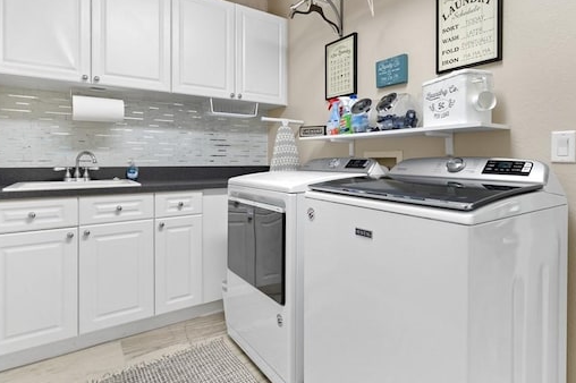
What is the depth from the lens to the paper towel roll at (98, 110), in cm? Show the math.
Edges: (71, 107), (125, 110)
Real size parallel to the image plane ≈ 34.4 cm
Size in pixels = √((125 - 71)² + (110 - 107)²) = 54 px
Focal length ≈ 340 px
Depth = focal length × real size / size in pixels = 340 × 34.4 / 54 = 216.6 cm
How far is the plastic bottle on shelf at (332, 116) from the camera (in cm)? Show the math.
Edges: (334, 98), (332, 134)
Real size parallel to the image plane ≈ 21.9 cm
Size in pixels = √((334 - 332)² + (134 - 98)²) = 36 px
Depth = focal length × real size / size in pixels = 340 × 21.9 / 36 = 206.8 cm
